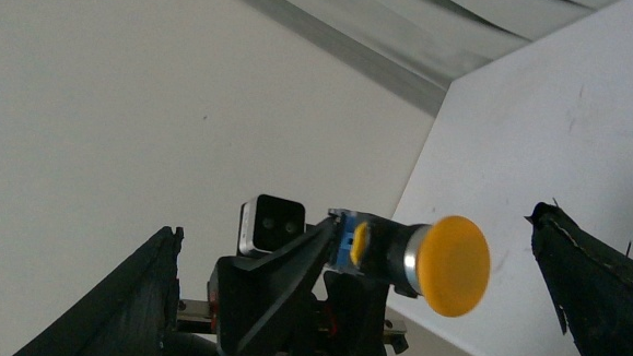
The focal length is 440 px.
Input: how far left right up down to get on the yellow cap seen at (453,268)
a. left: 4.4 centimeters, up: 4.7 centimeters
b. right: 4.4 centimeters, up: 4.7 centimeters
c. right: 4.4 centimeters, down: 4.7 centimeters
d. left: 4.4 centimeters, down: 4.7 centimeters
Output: c
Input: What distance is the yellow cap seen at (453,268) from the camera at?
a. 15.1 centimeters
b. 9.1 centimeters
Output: a
